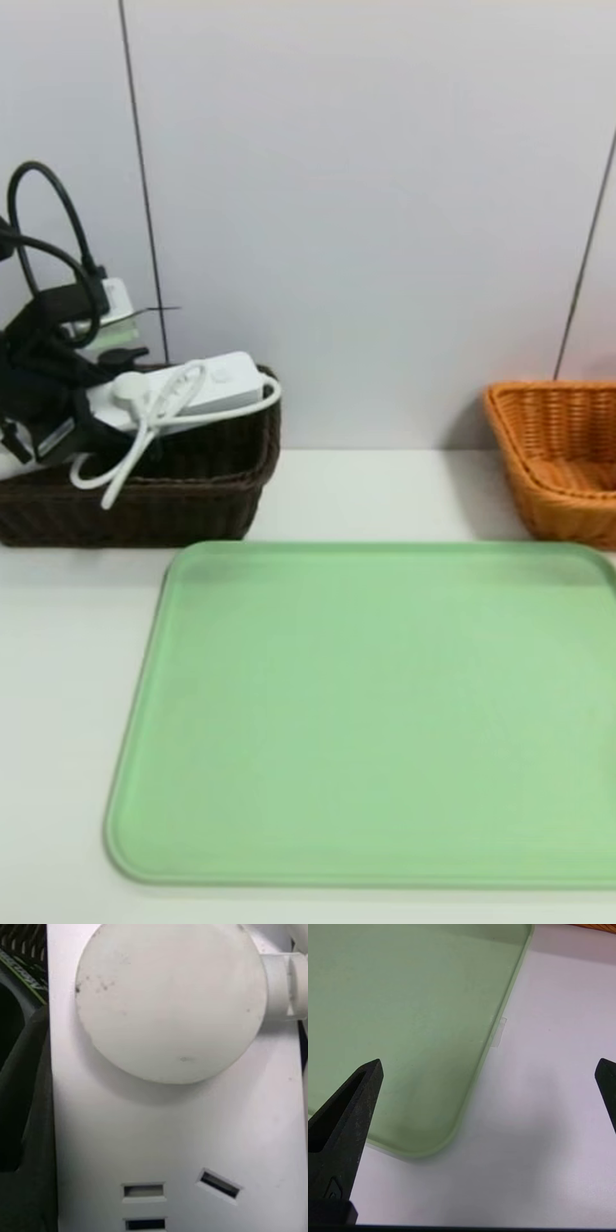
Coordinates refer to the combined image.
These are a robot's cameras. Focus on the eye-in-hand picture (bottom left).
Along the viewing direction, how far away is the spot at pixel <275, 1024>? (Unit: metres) 0.100 m
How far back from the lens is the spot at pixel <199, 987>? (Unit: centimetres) 8.4 cm
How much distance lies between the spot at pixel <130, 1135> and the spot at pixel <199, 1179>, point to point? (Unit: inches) 0.6 in
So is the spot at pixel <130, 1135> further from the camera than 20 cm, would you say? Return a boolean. False
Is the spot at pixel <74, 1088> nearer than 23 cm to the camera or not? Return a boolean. True
